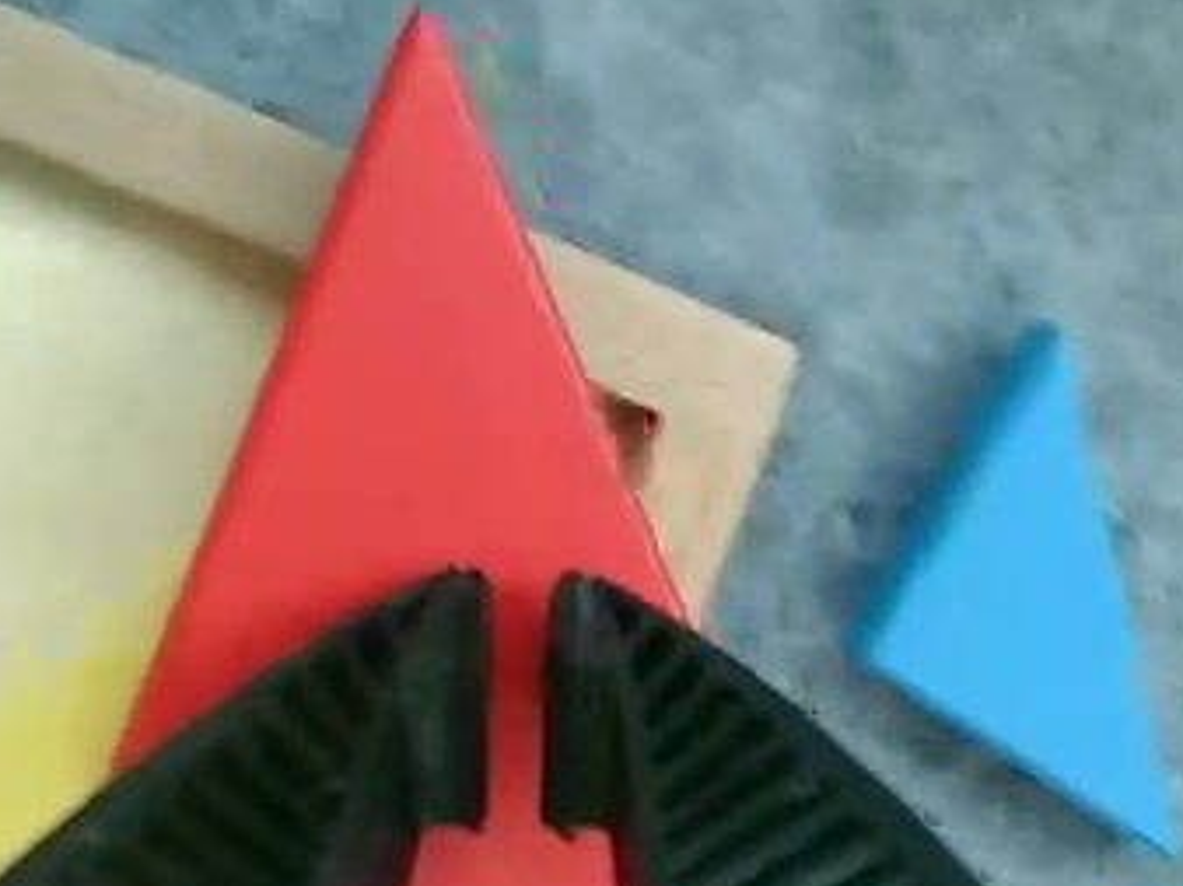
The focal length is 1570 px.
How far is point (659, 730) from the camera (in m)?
0.106
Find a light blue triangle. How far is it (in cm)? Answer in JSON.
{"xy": [1023, 586], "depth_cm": 14.3}
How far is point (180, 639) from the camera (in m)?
0.131
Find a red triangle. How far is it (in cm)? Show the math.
Pixel: (407, 432)
Edge pixels: (251, 418), (678, 586)
Size in the image = sqrt((678 - 251)**2 + (586 - 418)**2) = 459 px
Actual size ~ 4.0 cm
Distance from the camera = focal length * actual size / size in the image = 1570 * 4.0 / 459 = 13.7 cm
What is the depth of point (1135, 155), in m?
0.153
